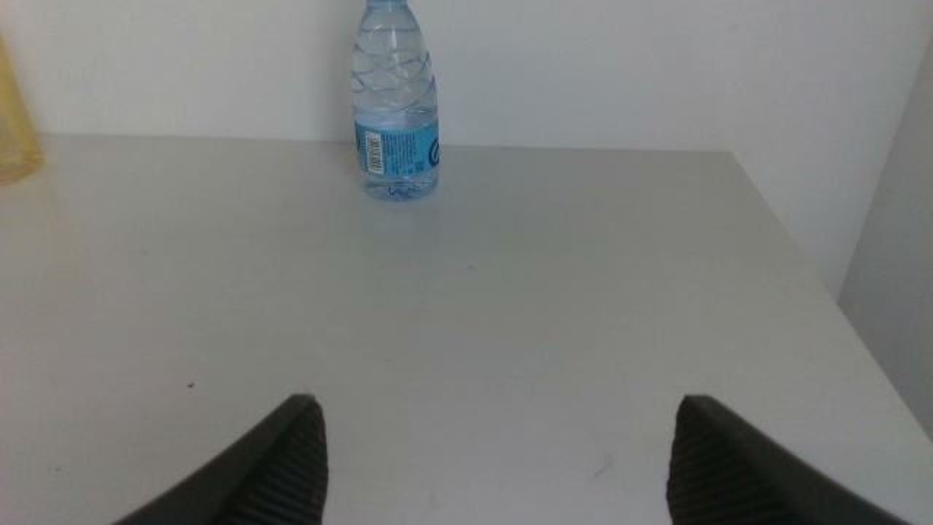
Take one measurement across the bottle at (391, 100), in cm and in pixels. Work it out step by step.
True size ≈ 6.4 cm
Endpoints: (353, 103), (436, 97)
Size in pixels = √((436 − 353)² + (103 − 97)²) = 83 px
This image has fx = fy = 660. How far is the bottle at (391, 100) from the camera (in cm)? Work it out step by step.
Depth = focal length × true size / size in pixels = 660 × 6.4 / 83 = 50.9 cm
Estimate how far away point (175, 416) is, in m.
0.33
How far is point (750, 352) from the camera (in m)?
0.37
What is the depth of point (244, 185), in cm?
57.1
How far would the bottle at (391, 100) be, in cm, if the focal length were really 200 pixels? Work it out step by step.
Depth = focal length × true size / size in pixels = 200 × 6.4 / 83 = 15.4 cm
